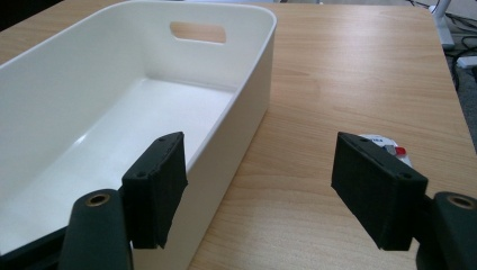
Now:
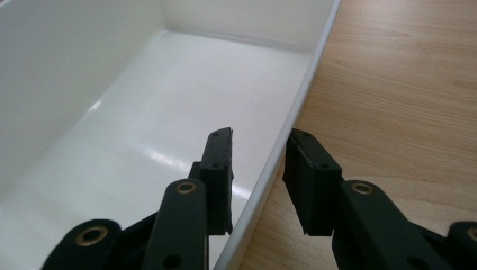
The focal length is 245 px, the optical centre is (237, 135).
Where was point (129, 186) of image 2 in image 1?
[80, 187]
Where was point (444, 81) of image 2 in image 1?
[327, 107]
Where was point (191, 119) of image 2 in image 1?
[137, 138]
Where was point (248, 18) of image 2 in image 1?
[188, 63]
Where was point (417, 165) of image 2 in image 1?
[296, 165]
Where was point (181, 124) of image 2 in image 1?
[129, 141]
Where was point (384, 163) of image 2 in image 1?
[272, 165]
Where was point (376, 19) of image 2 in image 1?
[288, 63]
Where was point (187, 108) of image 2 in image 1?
[135, 129]
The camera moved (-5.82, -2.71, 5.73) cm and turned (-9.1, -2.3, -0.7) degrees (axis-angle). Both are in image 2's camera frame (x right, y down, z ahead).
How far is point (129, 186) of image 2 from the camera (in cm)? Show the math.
In image 1: (80, 187)
Lens distortion: small
Corrected for the turn = (80, 187) rotated by (9.1, 2.3, 0.7) degrees = (96, 145)
Disparity in y = 145 − 186 = -41 px
Pixels from centre = 145 − 135 = 10 px
Depth = (focal length × move down − pixels from centre × move ahead) / disparity = (245 × (-2.71) − 10 × 5.73) / (-41) = (-663.95 − 57.3) / (-41) = -721.25 / (-41) = 17.6 cm
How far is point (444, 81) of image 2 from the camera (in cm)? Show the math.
In image 1: (327, 107)
Lens distortion: small
Corrected for the turn = (327, 107) rotated by (9.1, 2.3, 0.7) degrees = (342, 67)
Disparity in x = 342 − 444 = -102 px
Pixels from centre = 342 − 237 = 105 px
Depth = (focal length × move right − pixels from centre × move ahead) / disparity = (245 × (-5.82) − 105 × 5.73) / (-102) = (-1425.9 − 601.65) / (-102) = -2027.55 / (-102) = 19.9 cm
